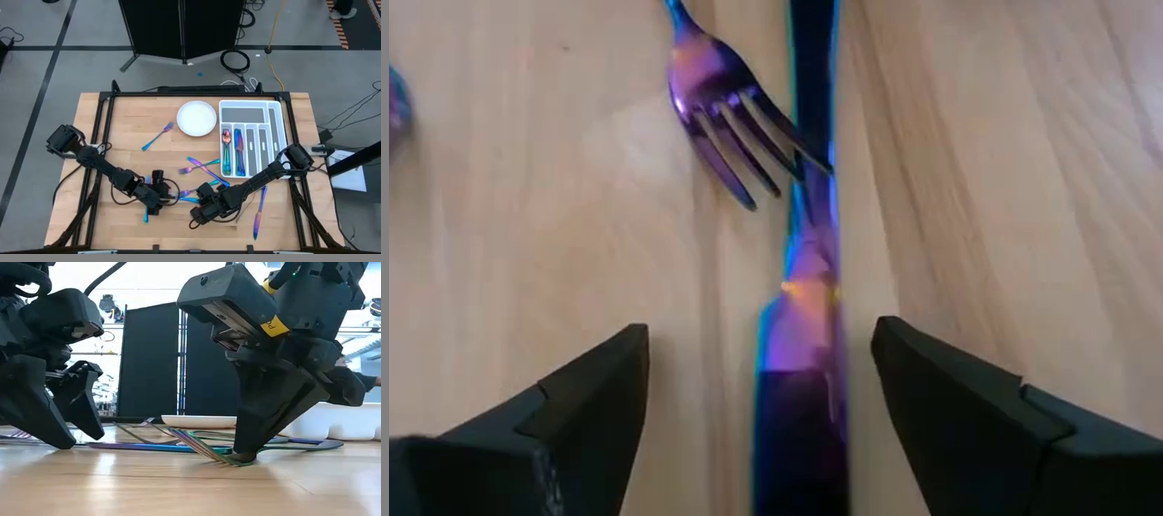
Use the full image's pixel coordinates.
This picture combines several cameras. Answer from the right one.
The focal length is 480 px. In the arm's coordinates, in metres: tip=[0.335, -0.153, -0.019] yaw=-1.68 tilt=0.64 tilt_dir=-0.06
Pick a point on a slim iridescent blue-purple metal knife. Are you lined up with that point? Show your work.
Slim iridescent blue-purple metal knife: pixel (806, 294)
Where the gripper would land if lowered straight down: (770, 353)
Offset right in the picture ≈ 0.009 m
Offset up in the picture ≈ 0.013 m
Picture right, in the arm's axes = (cos(yaw), sin(yaw)) = (cos(-1.68), sin(-1.68)) = (-0.109, -0.994)
Picture up, in the arm's axes = (-sin(yaw), cos(yaw)) = (0.994, -0.109)
Move = offset right · picture right + offset up · picture up = 0.009 · (-0.109, -0.994) + 0.013 · (0.994, -0.109) = (0.012, -0.010) m
Target = tip + move = (0.335, -0.153) + (0.012, -0.010) = (0.347, -0.163) m
Length of the move = √(0.012² + (-0.010)²) = 0.016 m
Lined up (within 0.02 m)? 0.016 < 0.02, so yes
